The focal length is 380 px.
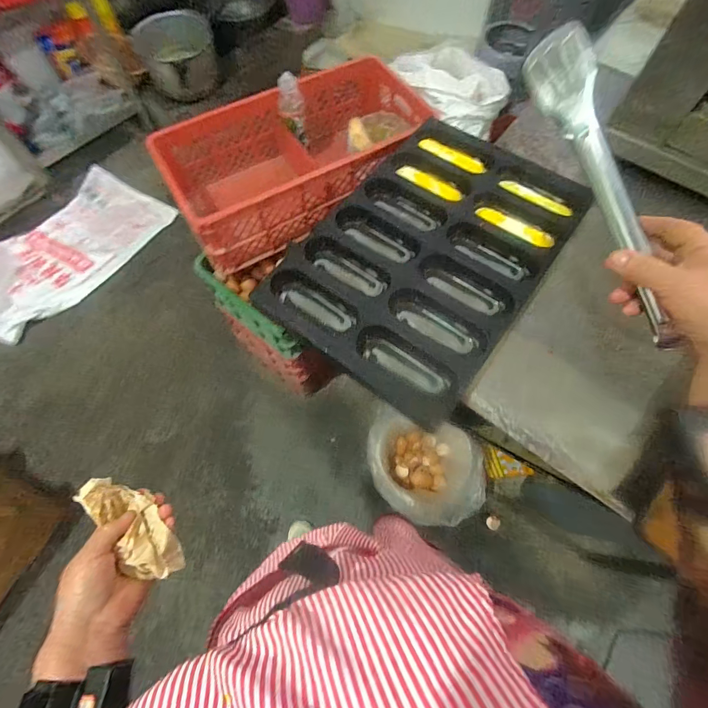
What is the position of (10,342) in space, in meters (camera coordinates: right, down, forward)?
(-1.373, -0.047, 1.511)

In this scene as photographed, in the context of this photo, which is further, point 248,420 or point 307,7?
point 307,7

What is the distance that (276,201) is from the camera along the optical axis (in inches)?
34.41

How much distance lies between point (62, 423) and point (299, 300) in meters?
1.24

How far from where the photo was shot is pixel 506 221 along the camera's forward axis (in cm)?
77.1

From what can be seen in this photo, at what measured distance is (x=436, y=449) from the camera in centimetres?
122.8

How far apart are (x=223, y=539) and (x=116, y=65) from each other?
88.65 inches

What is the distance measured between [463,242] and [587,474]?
1.545ft

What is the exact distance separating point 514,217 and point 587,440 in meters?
0.45

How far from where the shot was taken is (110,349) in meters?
1.53

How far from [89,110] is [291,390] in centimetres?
172.2

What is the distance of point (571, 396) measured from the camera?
657mm

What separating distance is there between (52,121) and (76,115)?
4.84 inches

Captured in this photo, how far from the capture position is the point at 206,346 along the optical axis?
1.49 m

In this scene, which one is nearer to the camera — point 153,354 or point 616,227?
point 616,227

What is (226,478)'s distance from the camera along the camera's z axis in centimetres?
132.2

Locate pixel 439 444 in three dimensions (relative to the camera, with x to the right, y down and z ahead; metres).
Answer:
(0.279, 0.294, 1.227)

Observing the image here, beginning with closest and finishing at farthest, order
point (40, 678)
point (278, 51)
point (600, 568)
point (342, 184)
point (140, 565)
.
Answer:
point (40, 678), point (140, 565), point (342, 184), point (600, 568), point (278, 51)

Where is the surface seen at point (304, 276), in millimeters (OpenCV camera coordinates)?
(-95, -149, 730)

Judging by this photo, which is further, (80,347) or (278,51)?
(278,51)

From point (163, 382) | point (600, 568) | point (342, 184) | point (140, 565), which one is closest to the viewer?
point (140, 565)

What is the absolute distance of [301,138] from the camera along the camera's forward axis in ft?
3.43

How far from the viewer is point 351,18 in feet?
6.87
